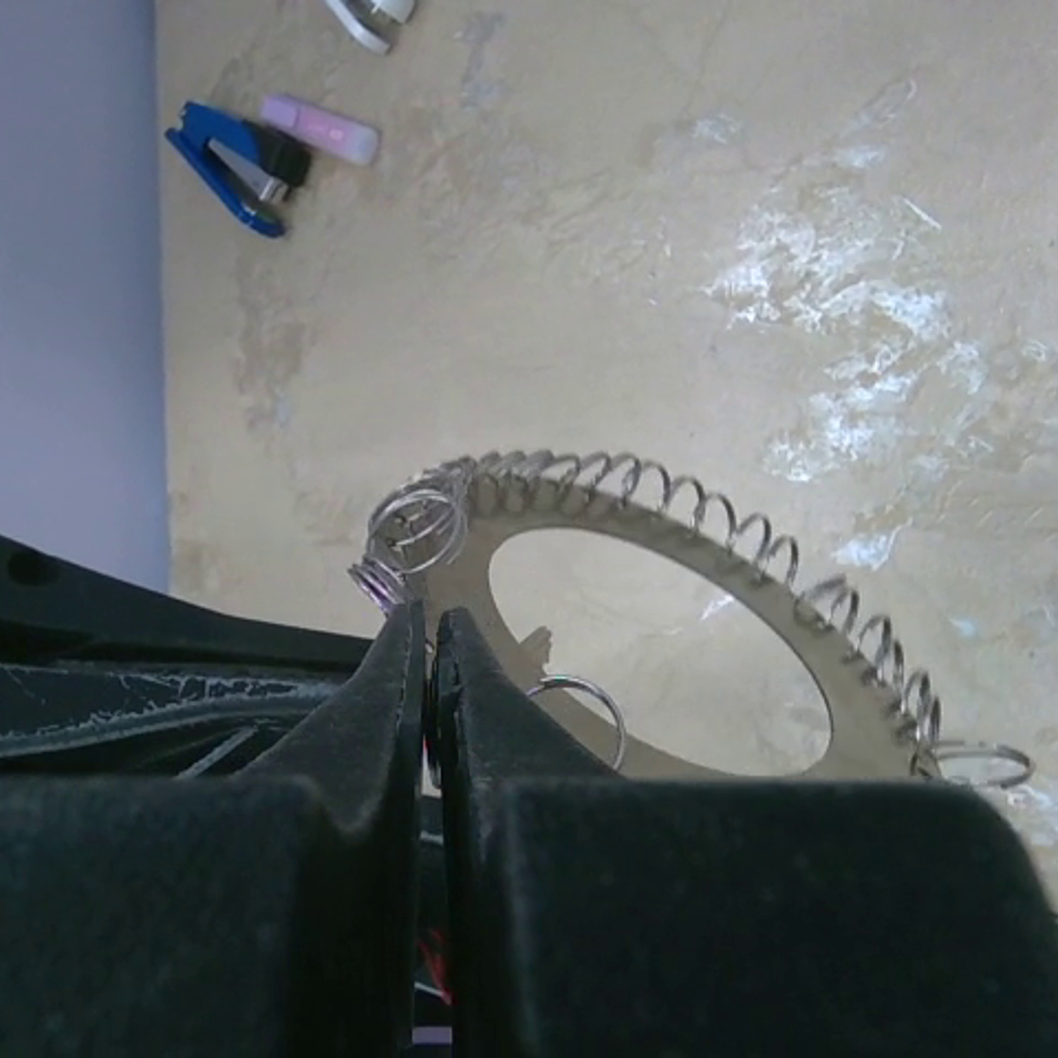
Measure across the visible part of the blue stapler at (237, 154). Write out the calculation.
Physical size ≈ 5.5 cm
Endpoints: (218, 194), (253, 123)
Size in pixels = √((253 − 218)² + (194 − 123)²) = 79 px
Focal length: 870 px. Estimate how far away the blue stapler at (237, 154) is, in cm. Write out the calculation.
Distance from the camera = focal length × physical size ÷ size in pixels = 870 × 5.5 ÷ 79 = 60.6 cm
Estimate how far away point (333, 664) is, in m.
0.164
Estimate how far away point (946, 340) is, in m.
0.348
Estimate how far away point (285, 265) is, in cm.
62.8
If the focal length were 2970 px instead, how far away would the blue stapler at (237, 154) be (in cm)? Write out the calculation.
Distance from the camera = focal length × physical size ÷ size in pixels = 2970 × 5.5 ÷ 79 = 206.8 cm
